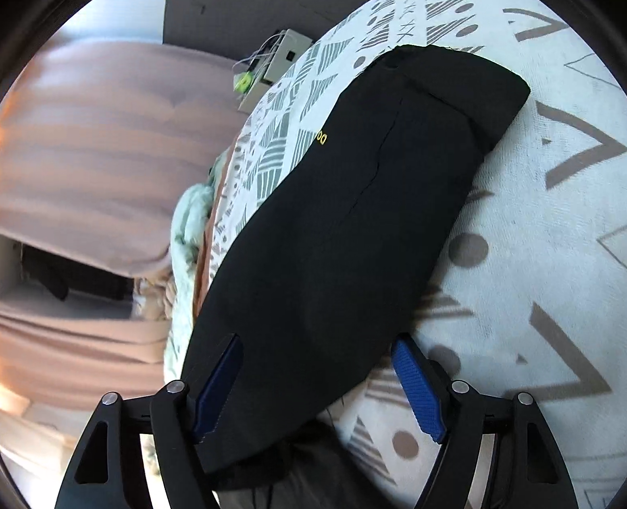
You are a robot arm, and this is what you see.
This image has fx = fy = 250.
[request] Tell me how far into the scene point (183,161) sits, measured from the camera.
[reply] Estimated at 126.2 cm.
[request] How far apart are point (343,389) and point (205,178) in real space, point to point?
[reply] ~147.9 cm
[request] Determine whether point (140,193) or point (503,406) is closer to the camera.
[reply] It's point (503,406).
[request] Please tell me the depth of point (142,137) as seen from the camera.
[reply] Its depth is about 109.3 cm.
